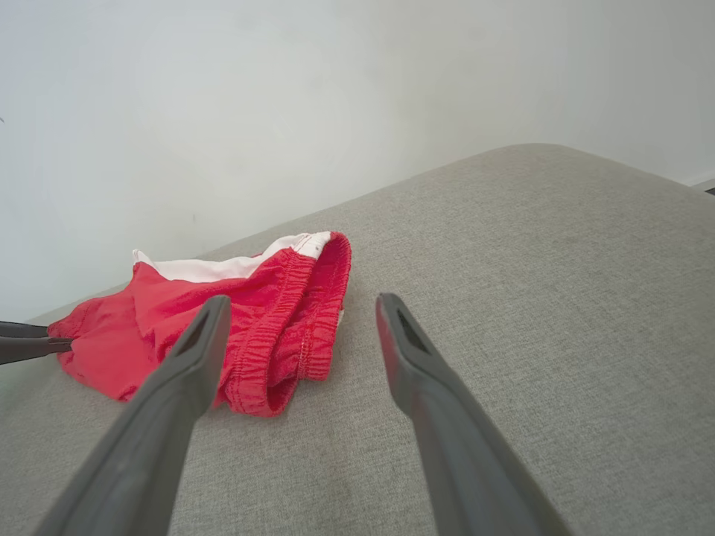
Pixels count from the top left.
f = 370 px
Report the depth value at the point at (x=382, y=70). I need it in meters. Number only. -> 0.569
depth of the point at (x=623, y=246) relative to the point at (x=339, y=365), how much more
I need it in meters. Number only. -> 0.034
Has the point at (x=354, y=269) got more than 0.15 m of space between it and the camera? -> yes
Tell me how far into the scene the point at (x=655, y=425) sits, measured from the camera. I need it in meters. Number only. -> 0.164
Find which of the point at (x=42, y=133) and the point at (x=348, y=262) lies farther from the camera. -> point at (x=42, y=133)
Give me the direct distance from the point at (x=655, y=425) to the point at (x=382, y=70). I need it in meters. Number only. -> 0.550
